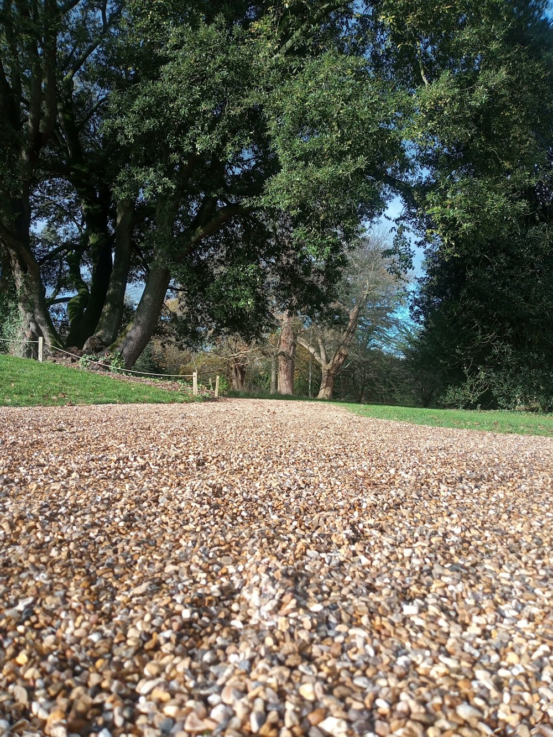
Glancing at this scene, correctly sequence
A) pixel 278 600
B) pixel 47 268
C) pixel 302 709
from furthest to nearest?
1. pixel 47 268
2. pixel 278 600
3. pixel 302 709

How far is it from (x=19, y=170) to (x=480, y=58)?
1271 centimetres

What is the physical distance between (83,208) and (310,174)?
33.8 feet

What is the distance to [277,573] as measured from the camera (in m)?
2.53

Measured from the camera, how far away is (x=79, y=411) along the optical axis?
8.31 metres

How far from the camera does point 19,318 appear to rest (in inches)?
637

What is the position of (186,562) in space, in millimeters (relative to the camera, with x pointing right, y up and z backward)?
(-525, -1124, -2654)

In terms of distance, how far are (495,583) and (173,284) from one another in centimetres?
1744

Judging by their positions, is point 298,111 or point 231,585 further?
point 298,111

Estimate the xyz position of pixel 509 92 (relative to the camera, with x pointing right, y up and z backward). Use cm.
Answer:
(555, 660, -1092)

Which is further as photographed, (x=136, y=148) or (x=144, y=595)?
(x=136, y=148)

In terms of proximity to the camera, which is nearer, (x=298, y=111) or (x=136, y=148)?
(x=298, y=111)

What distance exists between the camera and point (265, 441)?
6039 mm

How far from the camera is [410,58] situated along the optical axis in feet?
39.5

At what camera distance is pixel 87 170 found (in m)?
15.4

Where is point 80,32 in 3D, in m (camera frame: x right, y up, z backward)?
(-5.28, 9.04, -12.32)

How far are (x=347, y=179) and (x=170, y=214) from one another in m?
6.06

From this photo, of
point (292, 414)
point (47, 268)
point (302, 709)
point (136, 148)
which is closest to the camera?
point (302, 709)

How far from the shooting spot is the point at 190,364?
2964cm

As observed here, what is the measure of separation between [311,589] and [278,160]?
12467mm

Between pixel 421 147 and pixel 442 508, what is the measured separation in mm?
10119

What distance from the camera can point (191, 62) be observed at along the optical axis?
1092 centimetres

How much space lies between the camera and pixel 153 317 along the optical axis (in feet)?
49.6
